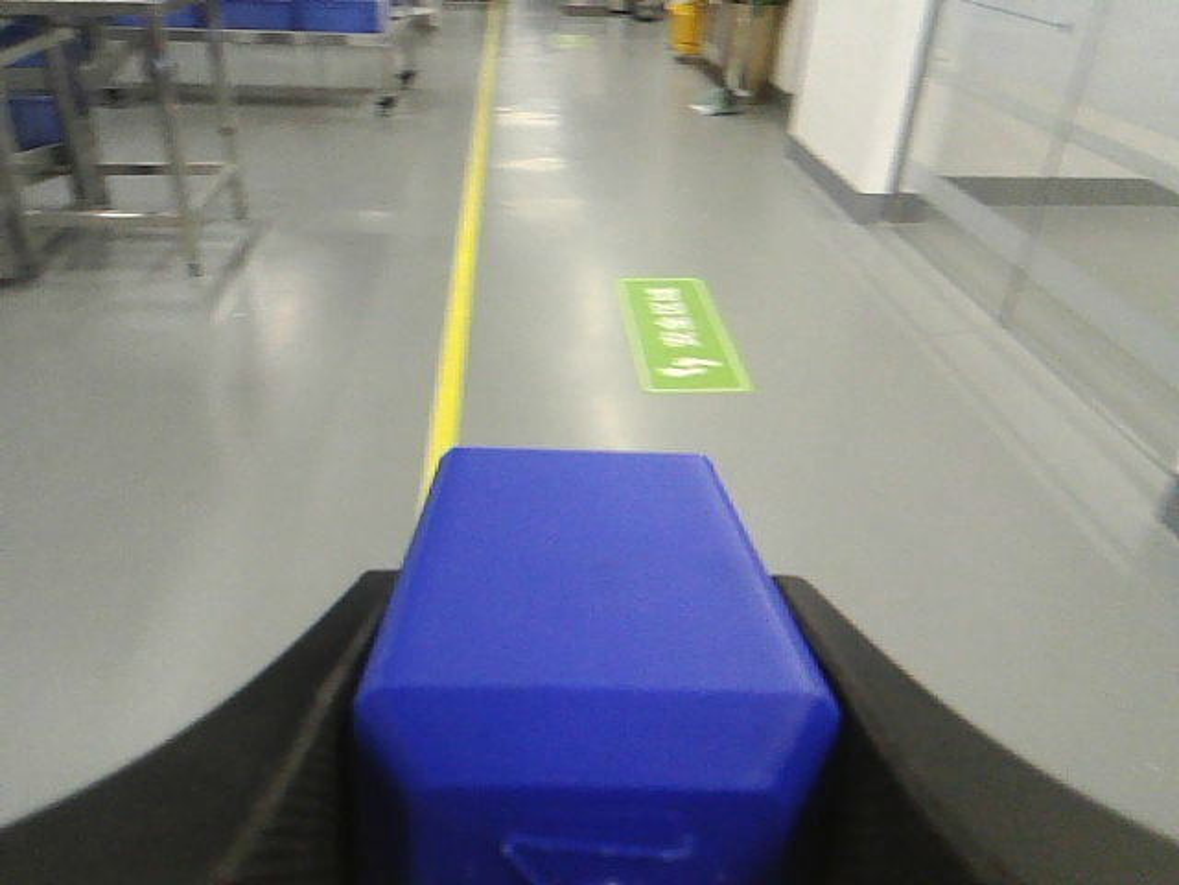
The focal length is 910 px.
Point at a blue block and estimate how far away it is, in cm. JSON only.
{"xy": [595, 701], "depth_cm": 8.9}
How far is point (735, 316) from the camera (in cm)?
266.1
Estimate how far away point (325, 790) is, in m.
0.081
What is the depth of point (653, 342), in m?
2.493
